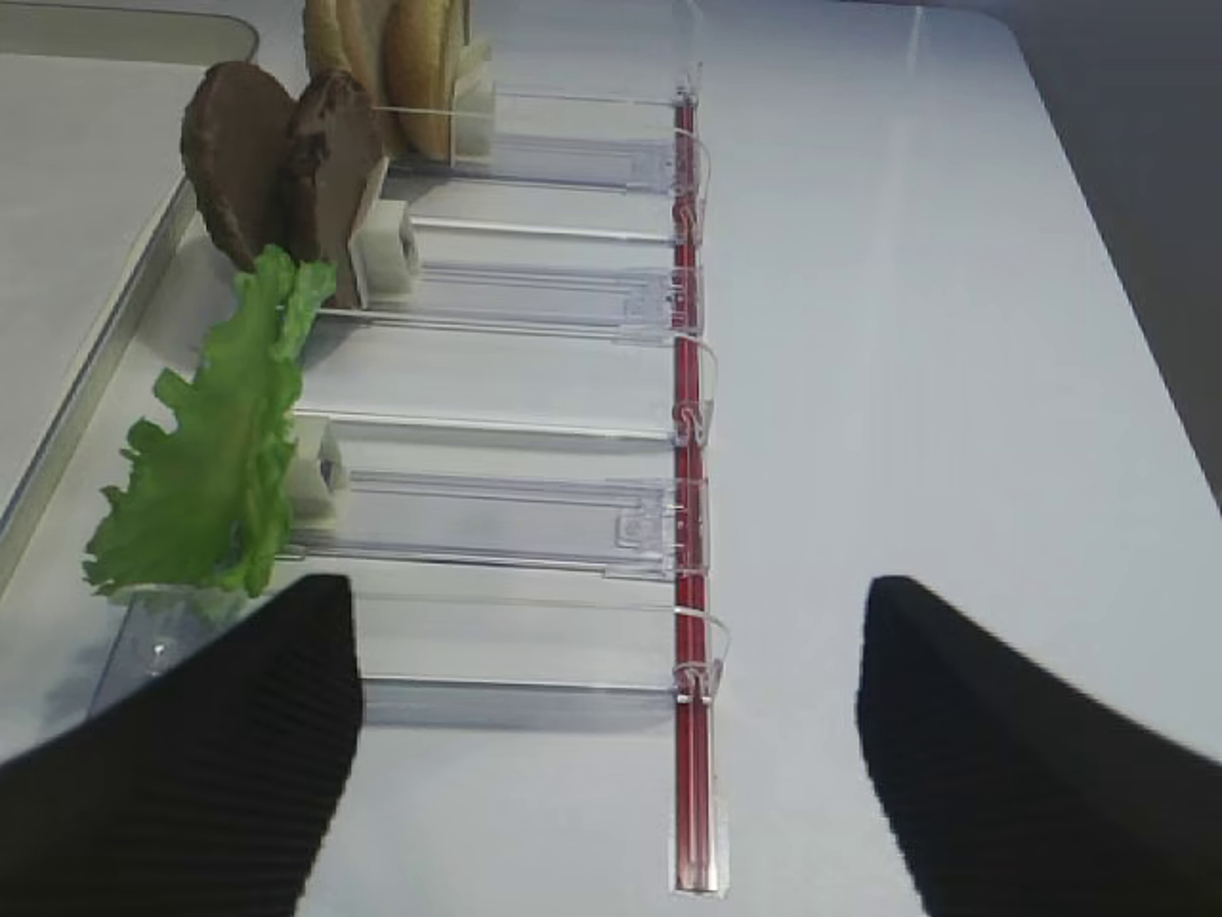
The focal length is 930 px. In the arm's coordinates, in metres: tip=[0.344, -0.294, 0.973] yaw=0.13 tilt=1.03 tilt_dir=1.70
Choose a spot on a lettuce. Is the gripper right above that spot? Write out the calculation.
Lettuce: pixel (201, 516)
Where the gripper would land: (607, 900)
Error right in the picture ≈ -0.108 m
Error up in the picture ≈ 0.077 m
Picture right, in the arm's axes = (cos(yaw), sin(yaw)) = (cos(0.13), sin(0.13)) = (0.992, 0.130)
Picture up, in the arm's axes = (-sin(yaw), cos(yaw)) = (-0.130, 0.992)
Move = error right × picture right + error up × picture up = -0.108 × (0.992, 0.130) + 0.077 × (-0.130, 0.992) = (-0.117, 0.062) m
New position = tip + move = (0.344, -0.294) + (-0.117, 0.062) = (0.227, -0.232) m
Distance to move = √((-0.117)² + 0.062²) = 0.132 m
Lined up (within 0.02 m)? 0.132 ≥ 0.02, so no
